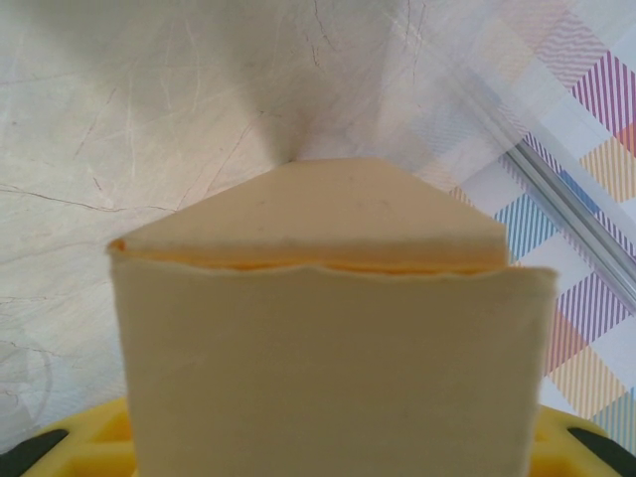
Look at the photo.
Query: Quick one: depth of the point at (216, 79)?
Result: 4.2in.
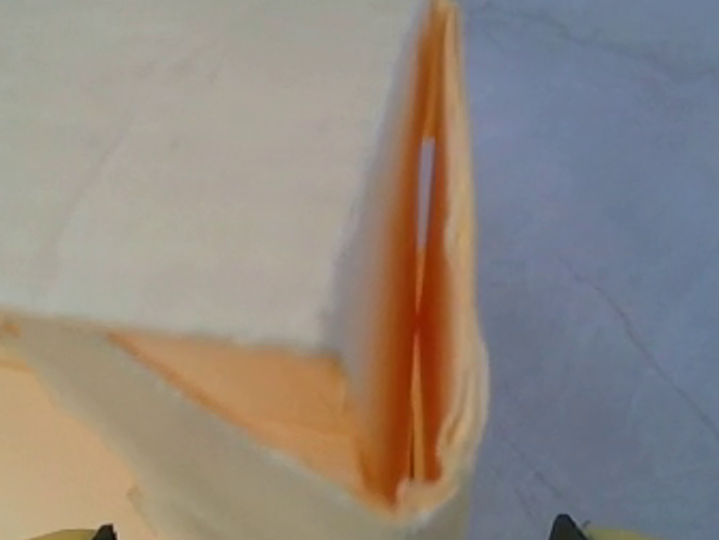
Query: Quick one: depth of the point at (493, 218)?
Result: 6.9in.
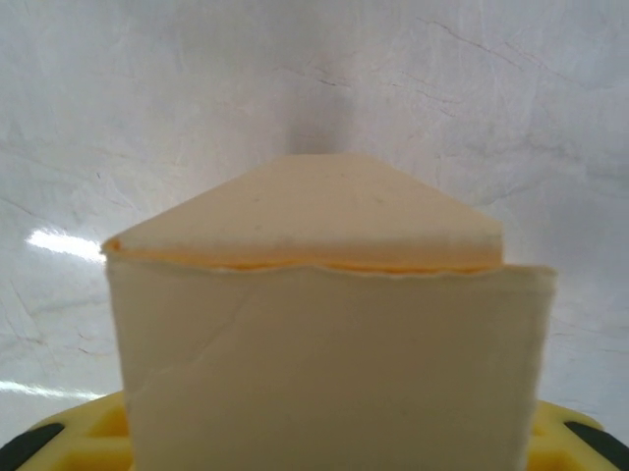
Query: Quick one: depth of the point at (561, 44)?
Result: 8.5in.
